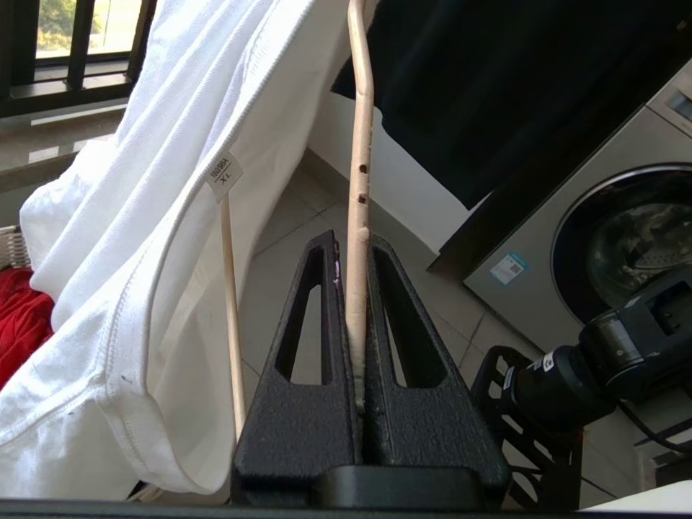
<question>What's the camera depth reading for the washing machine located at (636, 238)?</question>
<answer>128.7 centimeters.</answer>
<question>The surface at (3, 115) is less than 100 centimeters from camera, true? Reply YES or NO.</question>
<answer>YES.</answer>
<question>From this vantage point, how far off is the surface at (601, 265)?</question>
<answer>134.5 centimeters.</answer>
